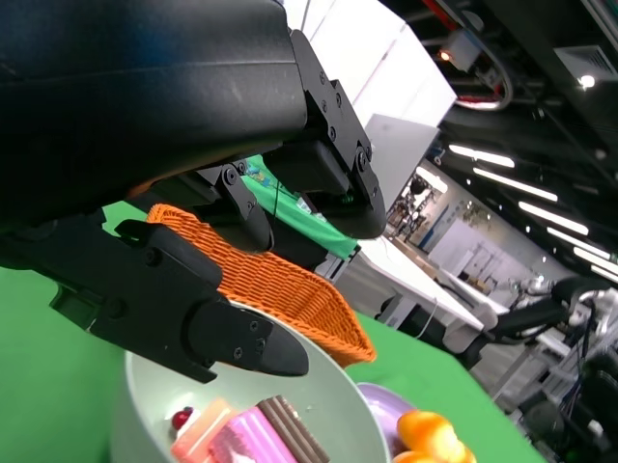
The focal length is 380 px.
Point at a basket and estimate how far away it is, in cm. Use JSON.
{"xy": [263, 282], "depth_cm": 53.6}
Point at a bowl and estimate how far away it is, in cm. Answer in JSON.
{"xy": [329, 402], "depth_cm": 34.0}
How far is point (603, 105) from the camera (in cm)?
386.2
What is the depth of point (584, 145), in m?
4.549
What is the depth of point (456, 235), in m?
5.579
